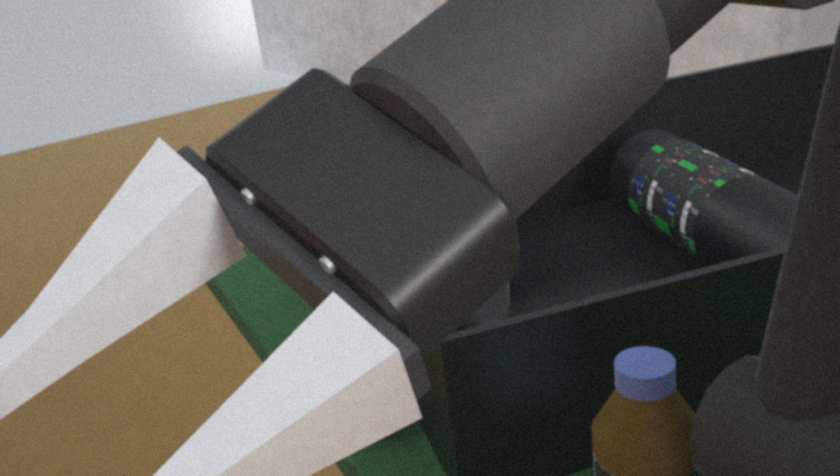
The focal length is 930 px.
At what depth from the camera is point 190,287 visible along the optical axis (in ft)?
0.895

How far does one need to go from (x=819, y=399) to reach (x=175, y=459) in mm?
296

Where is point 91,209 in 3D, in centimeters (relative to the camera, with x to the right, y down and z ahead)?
(-130.2, -11.2, 369.8)

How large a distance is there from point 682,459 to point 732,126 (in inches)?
24.68

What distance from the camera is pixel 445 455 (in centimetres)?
60.4

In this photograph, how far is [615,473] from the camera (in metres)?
0.474

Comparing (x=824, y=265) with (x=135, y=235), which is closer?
(x=135, y=235)

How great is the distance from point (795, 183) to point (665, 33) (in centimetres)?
77.3

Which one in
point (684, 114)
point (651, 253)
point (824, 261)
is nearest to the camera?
point (824, 261)

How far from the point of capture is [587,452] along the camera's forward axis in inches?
23.60

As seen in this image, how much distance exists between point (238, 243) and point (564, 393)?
345 millimetres

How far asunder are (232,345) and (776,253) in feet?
6.921

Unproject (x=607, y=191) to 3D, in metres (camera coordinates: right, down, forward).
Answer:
(0.200, -0.049, 0.994)

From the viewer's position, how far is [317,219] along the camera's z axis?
0.239 m

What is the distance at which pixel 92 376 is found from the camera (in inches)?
97.86

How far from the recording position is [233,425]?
0.707ft

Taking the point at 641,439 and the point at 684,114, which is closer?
the point at 641,439

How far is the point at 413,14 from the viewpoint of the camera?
446.1 cm

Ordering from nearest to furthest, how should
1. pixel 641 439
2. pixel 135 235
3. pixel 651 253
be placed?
pixel 135 235 < pixel 641 439 < pixel 651 253

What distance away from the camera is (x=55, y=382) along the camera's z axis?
248.1 cm

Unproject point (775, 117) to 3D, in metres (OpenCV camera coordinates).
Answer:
(0.388, -0.132, 1.019)

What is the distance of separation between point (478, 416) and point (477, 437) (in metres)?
0.015
